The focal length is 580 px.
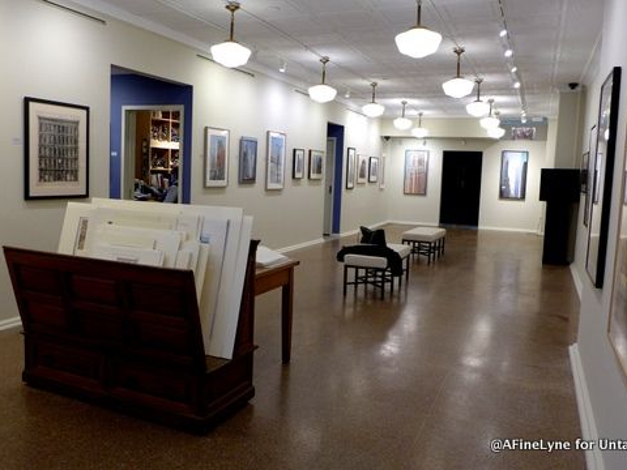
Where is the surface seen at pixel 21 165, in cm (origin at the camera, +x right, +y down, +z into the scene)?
(-265, -63, 522)

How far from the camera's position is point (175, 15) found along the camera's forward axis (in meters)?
6.40

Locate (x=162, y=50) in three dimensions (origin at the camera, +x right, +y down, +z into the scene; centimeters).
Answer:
(-182, -223, 696)

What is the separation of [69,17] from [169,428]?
4.25 m

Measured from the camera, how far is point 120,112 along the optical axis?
8.43m

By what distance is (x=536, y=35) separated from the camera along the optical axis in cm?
689

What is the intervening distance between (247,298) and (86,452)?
1243 millimetres

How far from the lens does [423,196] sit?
17727 mm

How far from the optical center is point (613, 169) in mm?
3344

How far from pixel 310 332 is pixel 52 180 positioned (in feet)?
9.37

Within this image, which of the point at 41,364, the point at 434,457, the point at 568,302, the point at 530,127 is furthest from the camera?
the point at 530,127

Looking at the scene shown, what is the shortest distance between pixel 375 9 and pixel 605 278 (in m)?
4.00

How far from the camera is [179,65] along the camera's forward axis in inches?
288

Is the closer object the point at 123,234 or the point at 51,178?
the point at 123,234

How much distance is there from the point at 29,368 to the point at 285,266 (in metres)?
1.89

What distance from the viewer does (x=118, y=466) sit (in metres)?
2.89

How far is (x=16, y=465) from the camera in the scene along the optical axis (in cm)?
288

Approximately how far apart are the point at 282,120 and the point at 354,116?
421 centimetres

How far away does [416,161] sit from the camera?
17678 mm

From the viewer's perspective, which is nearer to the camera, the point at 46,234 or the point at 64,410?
the point at 64,410

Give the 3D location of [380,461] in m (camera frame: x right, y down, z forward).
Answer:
(0.36, 1.20, 3.07)

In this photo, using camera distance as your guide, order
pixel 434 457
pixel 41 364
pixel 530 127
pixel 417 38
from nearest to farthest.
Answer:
pixel 434 457, pixel 41 364, pixel 417 38, pixel 530 127
